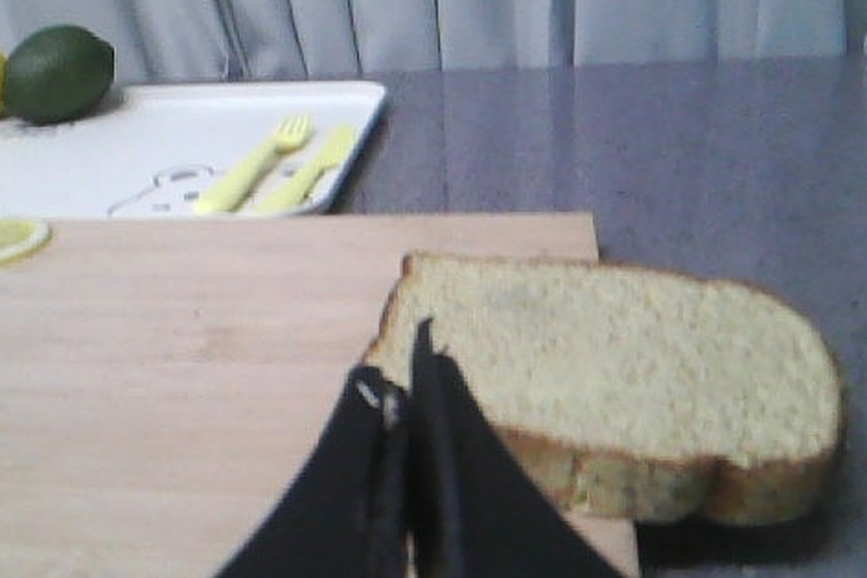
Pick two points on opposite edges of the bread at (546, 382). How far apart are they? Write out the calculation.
Real size ≈ 13.6 cm
Endpoints: (366, 361), (839, 418)
Apparent size = √((839 - 366)² + (418 - 361)²) = 476 px
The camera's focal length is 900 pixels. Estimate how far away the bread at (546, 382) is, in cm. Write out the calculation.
Depth = focal length × real size / apparent size = 900 × 13.6 / 476 = 25.7 cm
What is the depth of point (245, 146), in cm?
60.9
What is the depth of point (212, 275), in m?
0.39
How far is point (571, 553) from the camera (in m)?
0.07
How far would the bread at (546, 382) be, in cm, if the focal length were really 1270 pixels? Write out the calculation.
Depth = focal length × real size / apparent size = 1270 × 13.6 / 476 = 36.3 cm
